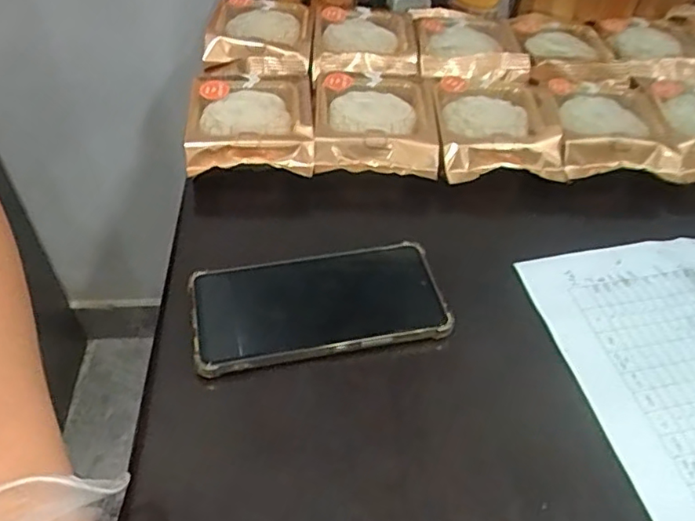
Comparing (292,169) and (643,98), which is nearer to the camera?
(292,169)

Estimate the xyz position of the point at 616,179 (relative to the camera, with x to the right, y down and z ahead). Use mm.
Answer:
(212, -64, 463)

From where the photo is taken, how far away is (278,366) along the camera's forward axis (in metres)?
0.36

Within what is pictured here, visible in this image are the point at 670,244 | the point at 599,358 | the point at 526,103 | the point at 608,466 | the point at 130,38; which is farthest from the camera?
the point at 130,38

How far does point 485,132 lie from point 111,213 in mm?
744

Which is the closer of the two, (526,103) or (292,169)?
(292,169)

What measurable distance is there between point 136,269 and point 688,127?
0.90 meters

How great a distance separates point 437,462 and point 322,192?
0.746 feet

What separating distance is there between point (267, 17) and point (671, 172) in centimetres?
40.1

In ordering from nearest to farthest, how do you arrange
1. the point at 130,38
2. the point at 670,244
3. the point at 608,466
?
the point at 608,466 → the point at 670,244 → the point at 130,38

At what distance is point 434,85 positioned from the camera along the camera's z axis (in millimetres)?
513

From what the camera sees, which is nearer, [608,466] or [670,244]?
[608,466]

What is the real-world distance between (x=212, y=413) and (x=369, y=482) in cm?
9.9

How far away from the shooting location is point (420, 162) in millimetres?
458

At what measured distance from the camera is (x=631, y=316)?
39.5 centimetres

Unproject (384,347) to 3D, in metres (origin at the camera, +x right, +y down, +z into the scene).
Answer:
(0.024, 0.055, 0.375)

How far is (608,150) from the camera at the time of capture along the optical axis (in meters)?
0.47

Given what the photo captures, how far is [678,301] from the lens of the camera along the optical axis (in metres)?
0.40

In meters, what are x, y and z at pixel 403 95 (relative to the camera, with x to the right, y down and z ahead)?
(0.048, -0.142, 0.504)

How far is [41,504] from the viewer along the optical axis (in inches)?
9.00

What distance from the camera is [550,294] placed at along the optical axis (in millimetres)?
403

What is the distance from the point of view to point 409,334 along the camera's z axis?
367 millimetres

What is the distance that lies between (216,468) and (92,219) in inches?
32.28
